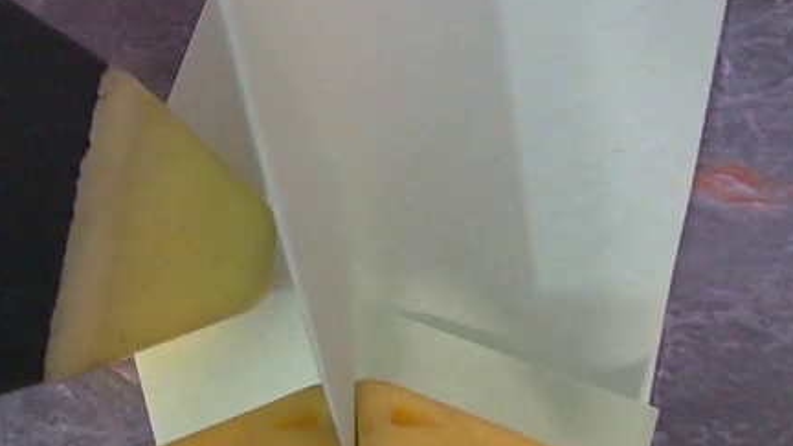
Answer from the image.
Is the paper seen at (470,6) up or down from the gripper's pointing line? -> Up
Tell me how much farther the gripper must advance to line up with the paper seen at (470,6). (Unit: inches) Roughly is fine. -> 2 inches
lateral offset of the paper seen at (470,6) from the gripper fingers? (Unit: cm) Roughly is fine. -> Right 2 centimetres
